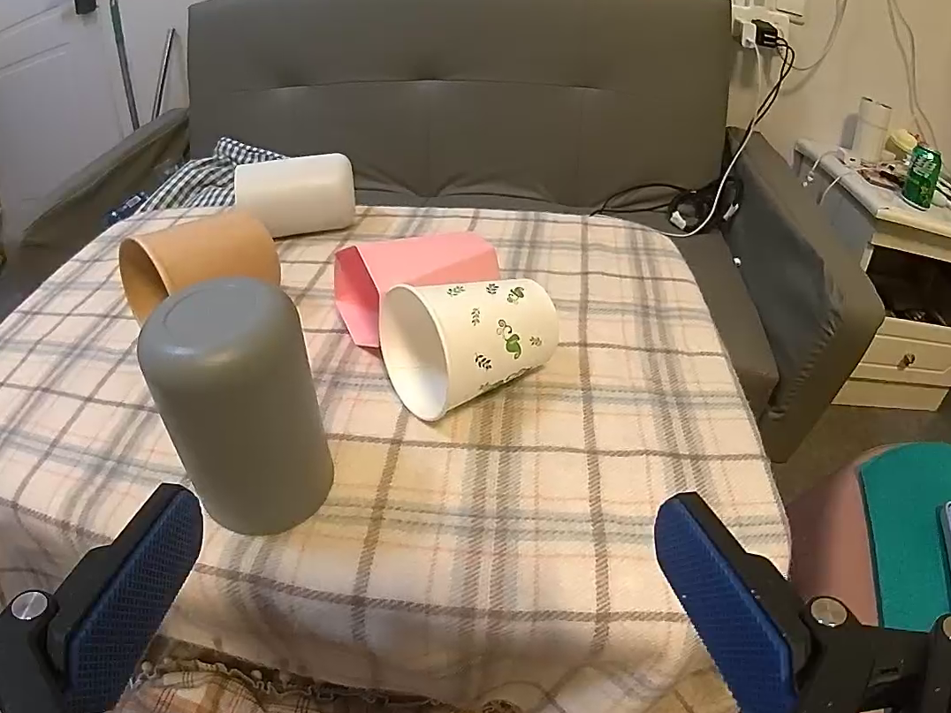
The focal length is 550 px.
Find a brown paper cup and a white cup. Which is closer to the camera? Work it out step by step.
Brown paper cup: pixel (158, 264), depth ≈ 29.1 cm
White cup: pixel (453, 340), depth ≈ 25.6 cm
Comparison: 25.6 < 29.1
Closer to the camera: white cup
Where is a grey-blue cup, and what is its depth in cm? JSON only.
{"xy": [222, 356], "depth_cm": 18.2}
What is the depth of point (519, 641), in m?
0.196
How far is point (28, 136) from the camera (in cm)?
137.3
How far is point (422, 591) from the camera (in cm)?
20.8
